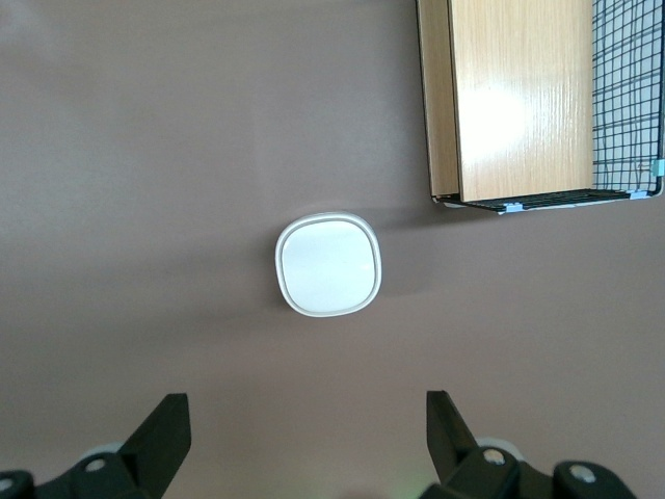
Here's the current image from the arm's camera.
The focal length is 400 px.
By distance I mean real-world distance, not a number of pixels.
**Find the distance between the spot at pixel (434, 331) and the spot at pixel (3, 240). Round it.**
72cm

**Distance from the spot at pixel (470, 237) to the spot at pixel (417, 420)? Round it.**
33cm

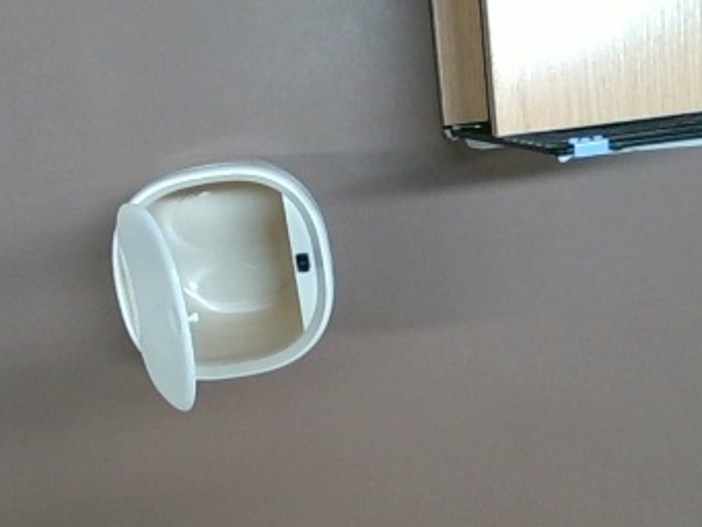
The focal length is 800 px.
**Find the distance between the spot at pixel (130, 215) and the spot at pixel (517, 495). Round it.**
41cm

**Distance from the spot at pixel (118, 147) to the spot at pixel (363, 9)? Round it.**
21cm

